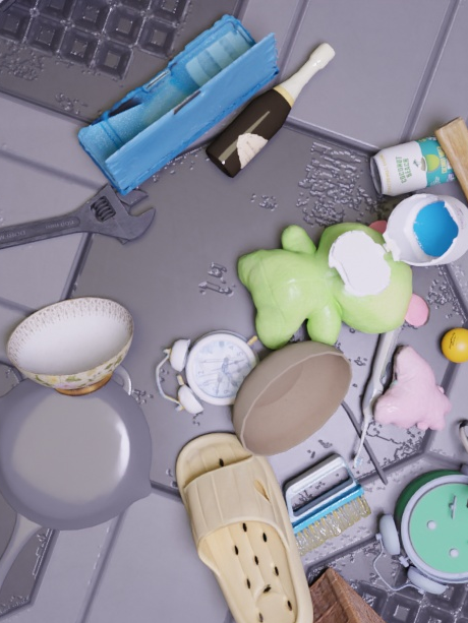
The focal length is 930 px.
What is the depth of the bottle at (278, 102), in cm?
106.9
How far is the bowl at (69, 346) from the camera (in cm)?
105.6
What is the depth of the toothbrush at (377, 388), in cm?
108.4
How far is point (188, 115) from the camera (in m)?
0.983
